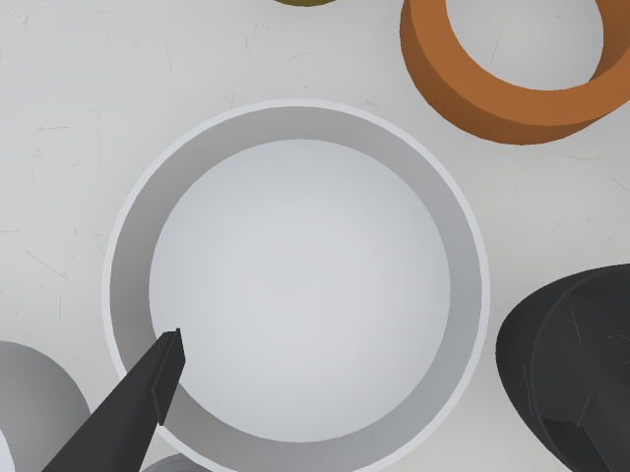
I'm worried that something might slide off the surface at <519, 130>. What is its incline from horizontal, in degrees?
90
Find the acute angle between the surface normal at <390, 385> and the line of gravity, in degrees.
0
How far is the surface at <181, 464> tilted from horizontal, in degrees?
90
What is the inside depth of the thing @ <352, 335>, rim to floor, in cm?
3.0
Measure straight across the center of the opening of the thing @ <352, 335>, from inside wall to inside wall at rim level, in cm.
13.0
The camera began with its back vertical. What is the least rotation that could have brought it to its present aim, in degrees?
84
